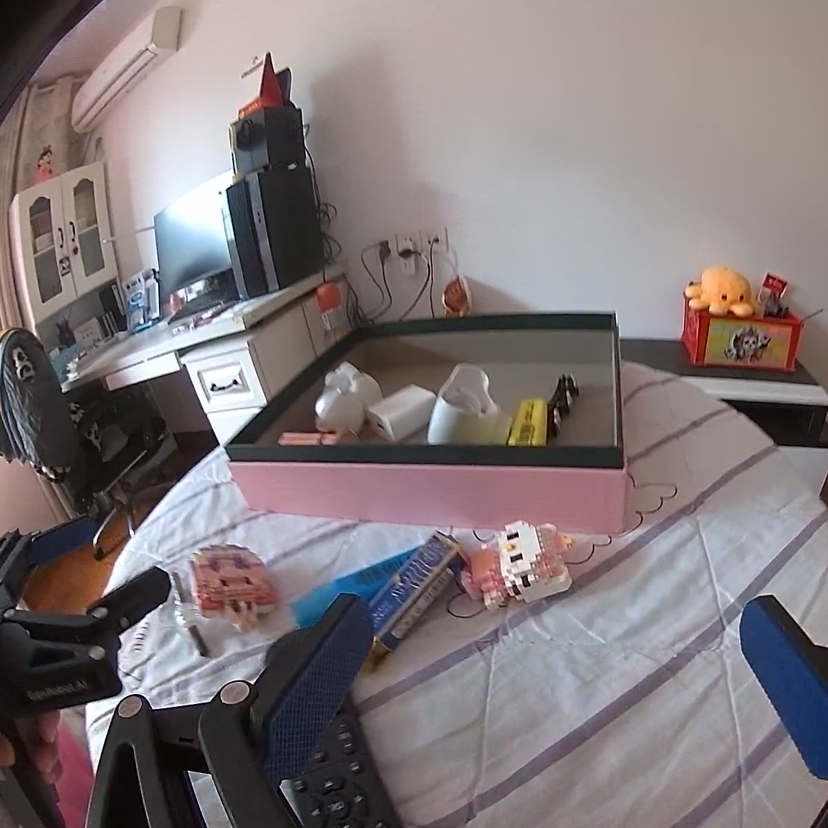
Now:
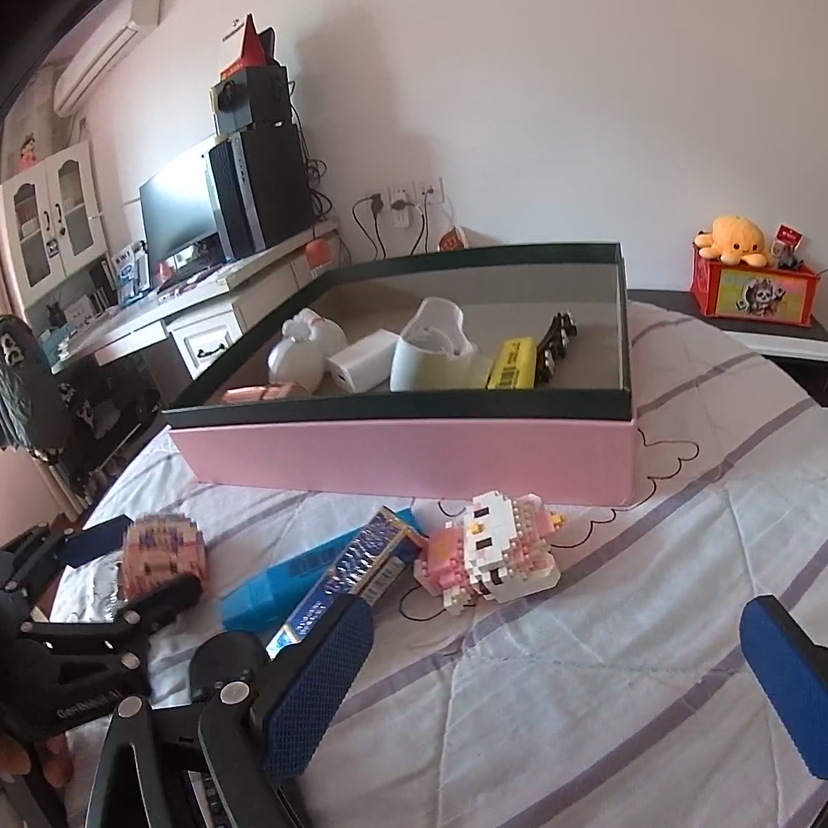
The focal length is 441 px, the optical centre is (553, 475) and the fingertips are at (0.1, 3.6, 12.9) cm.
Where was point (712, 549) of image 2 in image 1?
[684, 563]
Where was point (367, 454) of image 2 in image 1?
[415, 491]
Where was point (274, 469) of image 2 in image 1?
[325, 500]
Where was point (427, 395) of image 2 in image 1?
[462, 447]
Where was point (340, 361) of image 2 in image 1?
[379, 412]
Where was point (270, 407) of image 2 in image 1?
[323, 450]
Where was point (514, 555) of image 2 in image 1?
[538, 566]
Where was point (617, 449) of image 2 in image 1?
[612, 490]
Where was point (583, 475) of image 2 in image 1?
[586, 510]
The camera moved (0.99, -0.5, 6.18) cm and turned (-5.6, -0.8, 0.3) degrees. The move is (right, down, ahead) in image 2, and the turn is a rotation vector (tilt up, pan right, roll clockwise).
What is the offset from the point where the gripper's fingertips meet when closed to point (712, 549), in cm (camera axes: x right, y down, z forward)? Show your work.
Match in image 1: (684, 563)
Lens distortion: too large to triangulate
Depth ≈ 17.3 cm
Right of the camera ≈ 6.6 cm
Down from the camera ≈ 3.1 cm
From the fingertips = (right, down, depth) − fingertips = (6.6, 3.1, 17.3) − (0.1, 3.6, 12.9) = (6.5, -0.5, 4.4) cm
Would closing now pinch that exact spot? no
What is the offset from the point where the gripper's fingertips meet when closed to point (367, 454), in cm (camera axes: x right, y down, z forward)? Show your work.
Match in image 1: (415, 491)
Lens distortion: too large to triangulate
Depth ≈ 19.3 cm
Right of the camera ≈ -8.7 cm
Down from the camera ≈ -1.0 cm
From the fingertips = (right, down, depth) − fingertips = (-8.7, -1.0, 19.3) − (0.1, 3.6, 12.9) = (-8.8, -4.6, 6.4) cm
Would closing now pinch that exact spot? no
